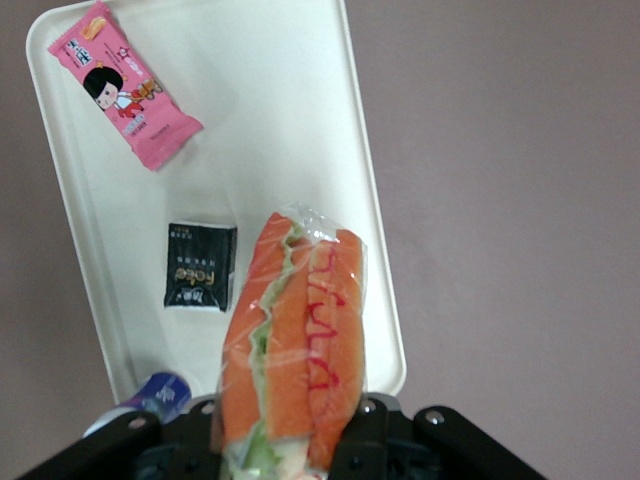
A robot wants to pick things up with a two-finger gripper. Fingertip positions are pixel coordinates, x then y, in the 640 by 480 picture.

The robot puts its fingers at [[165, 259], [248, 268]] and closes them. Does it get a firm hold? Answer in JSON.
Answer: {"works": true}

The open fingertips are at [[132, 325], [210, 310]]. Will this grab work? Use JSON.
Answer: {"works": false, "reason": "finger_hits_object"}

